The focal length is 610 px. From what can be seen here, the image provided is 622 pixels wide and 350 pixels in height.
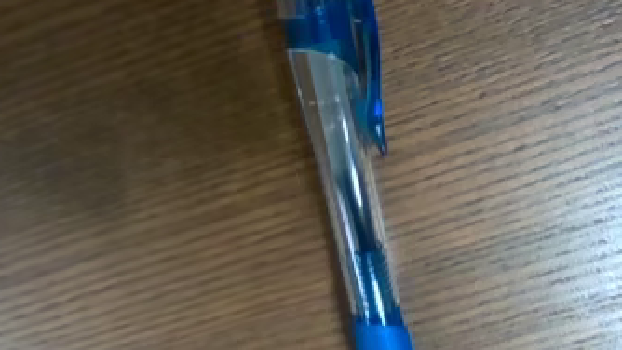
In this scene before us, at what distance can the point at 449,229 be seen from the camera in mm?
123

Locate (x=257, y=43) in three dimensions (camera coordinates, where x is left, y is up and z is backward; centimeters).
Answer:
(1.0, 2.4, -11.4)

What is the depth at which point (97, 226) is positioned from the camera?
0.13 meters

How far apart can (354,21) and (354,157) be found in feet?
0.08

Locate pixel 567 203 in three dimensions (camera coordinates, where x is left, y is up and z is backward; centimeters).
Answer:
(-5.2, -0.6, -11.9)

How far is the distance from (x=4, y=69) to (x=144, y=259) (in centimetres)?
4.6

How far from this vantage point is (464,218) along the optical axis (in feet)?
0.40

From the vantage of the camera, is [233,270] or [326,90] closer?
[326,90]

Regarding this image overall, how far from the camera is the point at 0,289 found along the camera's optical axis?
0.448 feet

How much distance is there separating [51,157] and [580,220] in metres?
0.11

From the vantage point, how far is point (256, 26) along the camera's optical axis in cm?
11.3

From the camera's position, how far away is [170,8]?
0.11 m

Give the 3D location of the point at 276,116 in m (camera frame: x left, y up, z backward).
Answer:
(0.006, 0.011, -0.118)

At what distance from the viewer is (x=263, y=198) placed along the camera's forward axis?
12.4 cm

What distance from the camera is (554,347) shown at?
0.429 feet

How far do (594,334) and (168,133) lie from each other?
10.1 cm

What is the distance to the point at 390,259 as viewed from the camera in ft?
0.41

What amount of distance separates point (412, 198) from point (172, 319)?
0.06 meters

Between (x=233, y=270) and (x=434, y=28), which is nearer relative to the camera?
(x=434, y=28)
